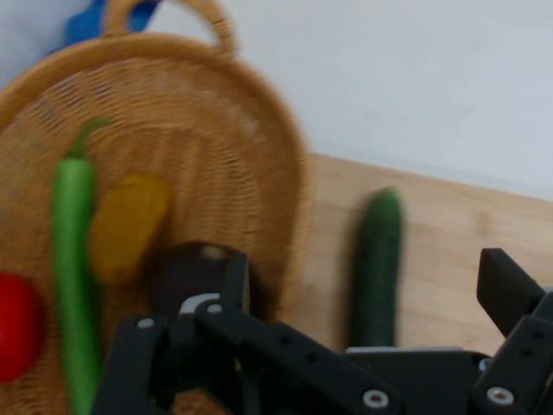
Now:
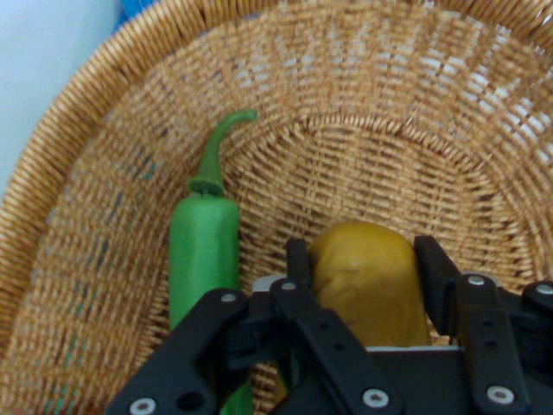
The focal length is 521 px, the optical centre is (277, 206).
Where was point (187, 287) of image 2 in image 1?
[62, 201]
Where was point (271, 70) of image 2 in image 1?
[117, 96]
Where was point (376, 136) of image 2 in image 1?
[177, 132]
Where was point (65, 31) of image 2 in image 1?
[7, 77]
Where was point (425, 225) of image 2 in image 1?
[202, 179]
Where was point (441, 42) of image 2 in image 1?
[204, 83]
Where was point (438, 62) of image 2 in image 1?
[204, 94]
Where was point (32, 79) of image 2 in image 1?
out of view
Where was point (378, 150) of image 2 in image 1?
[178, 140]
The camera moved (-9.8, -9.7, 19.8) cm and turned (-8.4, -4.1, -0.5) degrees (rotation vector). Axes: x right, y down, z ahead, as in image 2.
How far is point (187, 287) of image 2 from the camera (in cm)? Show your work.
In image 1: (62, 201)
Lens distortion: small
Corrected for the turn = (62, 201) rotated by (8.4, 4.1, 0.5) degrees = (103, 123)
Disparity in y = 123 - 287 = -164 px
Pixels from centre = 123 - 206 = -83 px
Depth = (focal length * move down - pixels from centre * move ahead) / disparity = (521 * (-9.7) - (-83) * 19.8) / (-164) = (-5053.7 - (-1643.4)) / (-164) = -3410.3 / (-164) = 20.8 cm
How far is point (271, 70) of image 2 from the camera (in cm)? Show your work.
In image 1: (117, 96)
Lens distortion: small
Corrected for the turn = (117, 96) rotated by (8.4, 4.1, 0.5) degrees = (152, 15)
Disparity in x = 152 - 271 = -119 px
Pixels from centre = 152 - 277 = -125 px
Depth = (focal length * move right - pixels from centre * move ahead) / disparity = (521 * (-9.8) - (-125) * 19.8) / (-119) = (-5105.8 - (-2475)) / (-119) = -2630.8 / (-119) = 22.1 cm
